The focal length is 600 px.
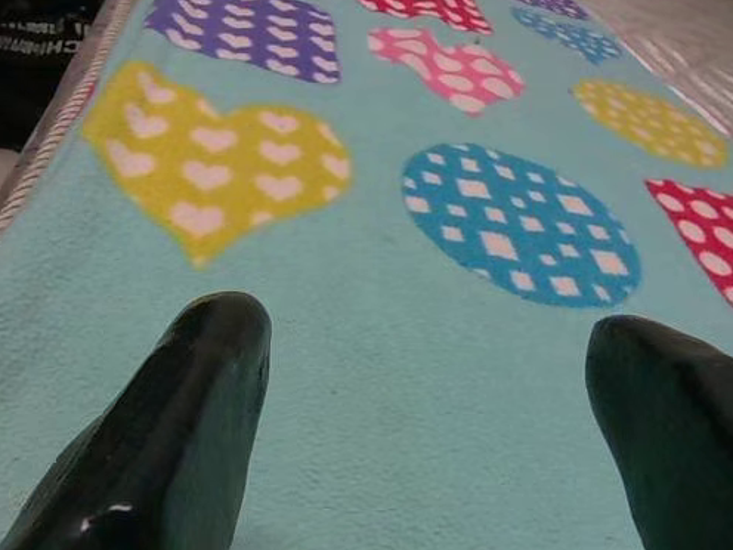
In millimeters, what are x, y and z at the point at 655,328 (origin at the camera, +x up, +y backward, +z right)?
(-8, -90, 44)

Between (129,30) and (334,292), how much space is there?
21.0 cm

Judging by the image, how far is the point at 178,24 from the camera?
361mm

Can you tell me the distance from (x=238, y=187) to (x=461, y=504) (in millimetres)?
161

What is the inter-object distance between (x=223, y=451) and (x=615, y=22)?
33.07 inches

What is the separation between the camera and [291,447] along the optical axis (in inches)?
6.86

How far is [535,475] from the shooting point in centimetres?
19.0

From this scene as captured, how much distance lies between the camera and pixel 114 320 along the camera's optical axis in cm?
19.2

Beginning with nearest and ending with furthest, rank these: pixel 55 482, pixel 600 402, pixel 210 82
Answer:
pixel 55 482, pixel 600 402, pixel 210 82

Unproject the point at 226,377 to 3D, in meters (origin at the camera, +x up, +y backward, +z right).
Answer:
(-0.013, -0.077, -0.018)

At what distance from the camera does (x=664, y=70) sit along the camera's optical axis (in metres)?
0.66

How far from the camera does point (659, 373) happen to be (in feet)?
0.25

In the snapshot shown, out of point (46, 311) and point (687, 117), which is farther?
point (687, 117)

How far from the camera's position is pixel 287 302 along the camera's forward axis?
0.718 ft

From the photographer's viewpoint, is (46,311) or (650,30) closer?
(46,311)

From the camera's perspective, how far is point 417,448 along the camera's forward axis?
0.611 ft

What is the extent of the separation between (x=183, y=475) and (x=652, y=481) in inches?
2.37

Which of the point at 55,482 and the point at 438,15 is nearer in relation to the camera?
the point at 55,482

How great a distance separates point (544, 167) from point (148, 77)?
0.23m

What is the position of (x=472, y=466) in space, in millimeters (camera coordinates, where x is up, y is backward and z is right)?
(-60, -186, 34)

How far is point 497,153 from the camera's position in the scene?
365mm

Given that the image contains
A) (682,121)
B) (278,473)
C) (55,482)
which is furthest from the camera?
(682,121)

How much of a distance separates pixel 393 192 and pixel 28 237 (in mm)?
158
